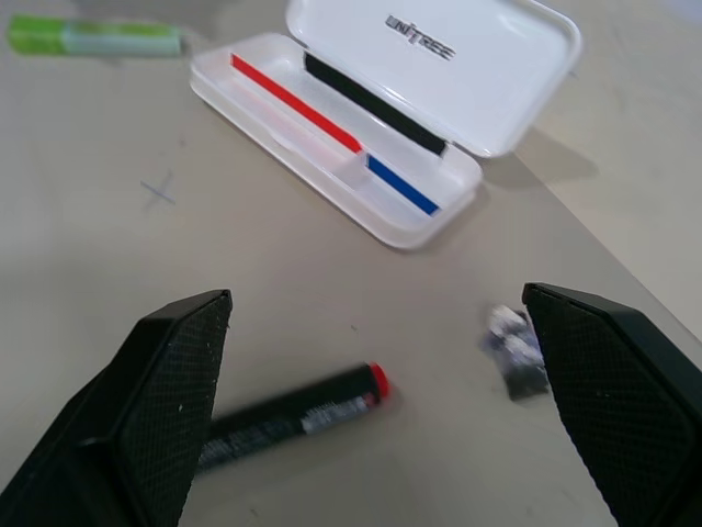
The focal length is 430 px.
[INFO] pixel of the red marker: 287,414
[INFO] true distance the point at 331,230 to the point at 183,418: 17 cm.
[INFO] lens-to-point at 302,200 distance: 25 cm.
